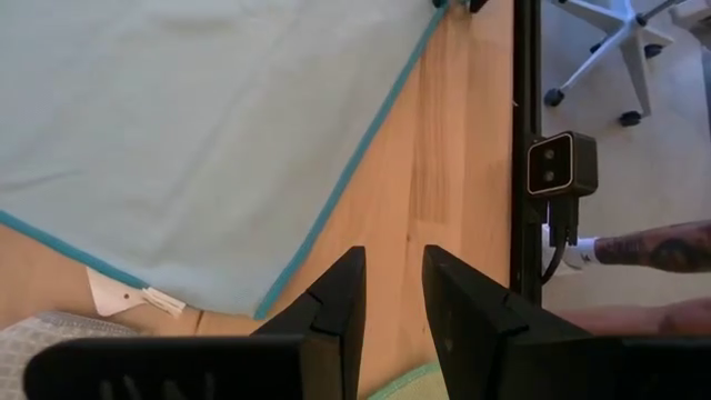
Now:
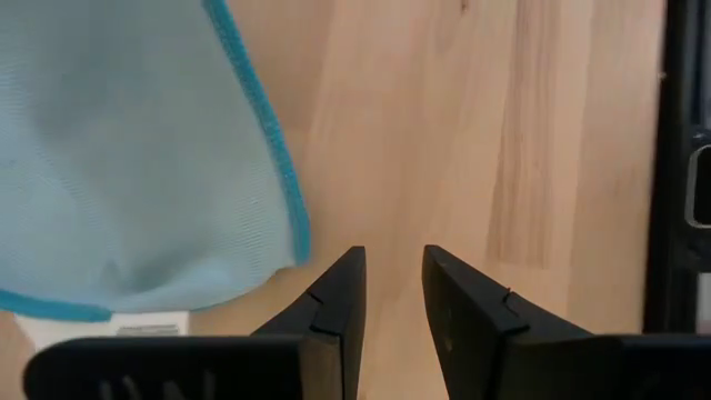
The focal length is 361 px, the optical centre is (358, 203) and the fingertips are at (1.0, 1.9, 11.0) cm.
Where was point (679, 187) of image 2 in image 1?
[524, 171]
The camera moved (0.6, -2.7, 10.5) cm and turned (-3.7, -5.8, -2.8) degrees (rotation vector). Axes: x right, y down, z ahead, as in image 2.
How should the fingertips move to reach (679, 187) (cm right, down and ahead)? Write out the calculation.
Match in image 1: (524, 171)
Lens distortion: small
With the camera's turn undone = (524, 171) rotated by (3.7, 5.8, 2.8) degrees = (574, 155)
Disparity in x = 574 - 679 = -105 px
Pixels from centre = 574 - 358 = 216 px
Depth = (focal length * move right - pixels from centre * move ahead) / disparity = (361 * 0.6 - 216 * 10.5) / (-105) = (216.6 - 2268) / (-105) = -2051.4 / (-105) = 19.5 cm
Right of the camera: about 17.6 cm
Down from the camera: about -0.9 cm
From the fingertips = (right, down, depth) - fingertips = (17.6, -0.9, 19.5) - (1.0, 1.9, 11.0) = (16.6, -2.8, 8.5) cm
Between the fingers? no
